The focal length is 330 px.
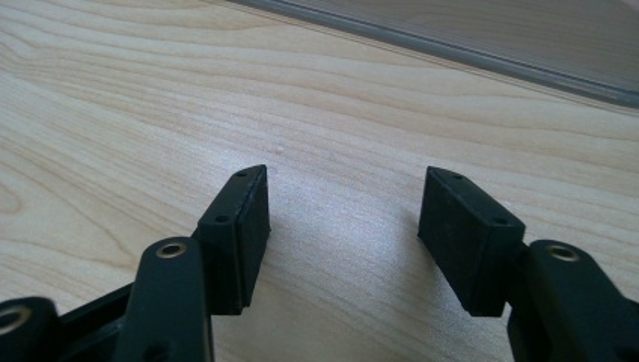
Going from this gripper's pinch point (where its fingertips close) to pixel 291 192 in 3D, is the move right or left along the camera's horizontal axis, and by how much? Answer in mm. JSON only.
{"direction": "left", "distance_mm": 19}

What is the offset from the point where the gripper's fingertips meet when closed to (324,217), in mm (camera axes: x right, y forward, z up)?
(-7, 4, -7)

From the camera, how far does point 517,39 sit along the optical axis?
16.2 centimetres

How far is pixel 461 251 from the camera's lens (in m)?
0.075

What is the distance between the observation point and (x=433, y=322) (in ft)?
0.330

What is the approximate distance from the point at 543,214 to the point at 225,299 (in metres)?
0.113

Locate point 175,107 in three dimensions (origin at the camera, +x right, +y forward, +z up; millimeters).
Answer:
(-61, 138, 31)

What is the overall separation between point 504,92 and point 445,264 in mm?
101

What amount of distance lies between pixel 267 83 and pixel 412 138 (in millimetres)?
67

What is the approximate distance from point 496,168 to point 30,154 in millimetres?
182

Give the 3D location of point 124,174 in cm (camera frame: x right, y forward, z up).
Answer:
(-7.4, 12.3, 0.2)

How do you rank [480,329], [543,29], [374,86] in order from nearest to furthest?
[480,329]
[374,86]
[543,29]

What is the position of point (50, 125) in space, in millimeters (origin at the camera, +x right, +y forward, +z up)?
(-110, 133, 22)

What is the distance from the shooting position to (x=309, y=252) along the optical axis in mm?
110

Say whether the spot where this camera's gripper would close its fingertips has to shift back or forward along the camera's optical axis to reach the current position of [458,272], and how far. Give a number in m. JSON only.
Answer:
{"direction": "back", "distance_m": 0.037}

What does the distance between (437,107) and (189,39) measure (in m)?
0.122

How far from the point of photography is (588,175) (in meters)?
0.126

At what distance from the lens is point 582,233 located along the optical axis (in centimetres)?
11.5

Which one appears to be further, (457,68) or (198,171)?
(457,68)

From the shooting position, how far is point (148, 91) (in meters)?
0.143

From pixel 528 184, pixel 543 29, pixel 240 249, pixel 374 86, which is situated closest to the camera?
pixel 240 249

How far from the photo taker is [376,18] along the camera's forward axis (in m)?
0.167

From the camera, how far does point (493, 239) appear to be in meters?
0.067

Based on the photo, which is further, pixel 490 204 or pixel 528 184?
pixel 528 184

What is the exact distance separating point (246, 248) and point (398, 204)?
0.215 feet

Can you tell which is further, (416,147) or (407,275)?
(416,147)

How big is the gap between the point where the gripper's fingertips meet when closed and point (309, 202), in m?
0.014
